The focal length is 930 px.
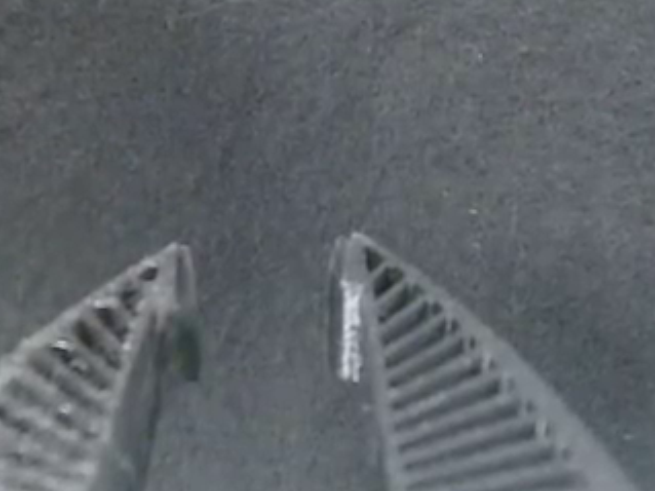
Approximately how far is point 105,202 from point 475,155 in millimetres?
80

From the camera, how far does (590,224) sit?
20.3 centimetres

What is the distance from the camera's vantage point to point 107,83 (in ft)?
0.66

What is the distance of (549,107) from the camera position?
21.0 centimetres

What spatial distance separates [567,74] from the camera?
0.21 m

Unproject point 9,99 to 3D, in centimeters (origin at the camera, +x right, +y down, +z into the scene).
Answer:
(-6.9, -3.1, 19.7)

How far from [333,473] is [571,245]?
6.8 centimetres

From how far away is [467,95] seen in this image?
209mm

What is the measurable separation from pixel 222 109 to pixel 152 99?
0.051 ft

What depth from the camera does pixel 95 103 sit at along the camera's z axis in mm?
199

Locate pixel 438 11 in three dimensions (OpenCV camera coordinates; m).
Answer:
(0.026, -0.054, 0.214)

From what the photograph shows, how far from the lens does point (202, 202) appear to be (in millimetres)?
195

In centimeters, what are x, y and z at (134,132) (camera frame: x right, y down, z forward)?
(-4.2, -2.4, 19.8)

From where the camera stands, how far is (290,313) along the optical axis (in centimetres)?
19.1

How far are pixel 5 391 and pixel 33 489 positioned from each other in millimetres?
15

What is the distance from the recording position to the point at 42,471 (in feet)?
0.31

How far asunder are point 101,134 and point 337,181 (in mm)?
52

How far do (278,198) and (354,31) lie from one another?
44 mm
